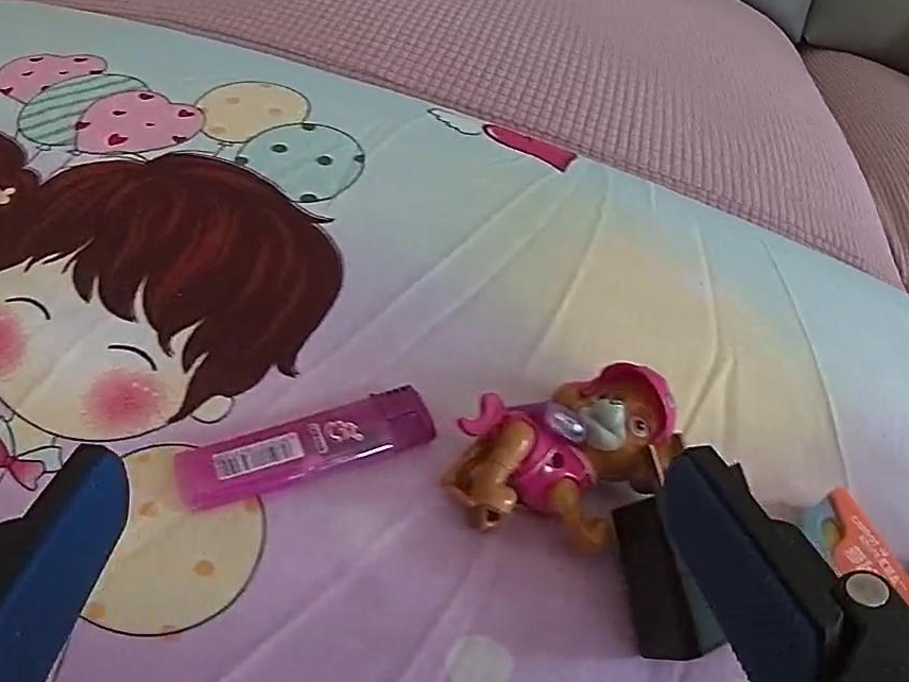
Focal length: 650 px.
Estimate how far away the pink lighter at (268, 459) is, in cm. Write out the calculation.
True size ≈ 8.2 cm
Opposite edges: (177, 487), (431, 411)
Size in the image = √((431 − 177)² + (487 − 411)²) = 265 px
Distance = focal length × true size ÷ size in the image = 650 × 8.2 ÷ 265 = 20.1 cm
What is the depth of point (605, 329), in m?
0.252
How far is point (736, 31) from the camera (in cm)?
57.9
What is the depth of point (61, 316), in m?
0.217
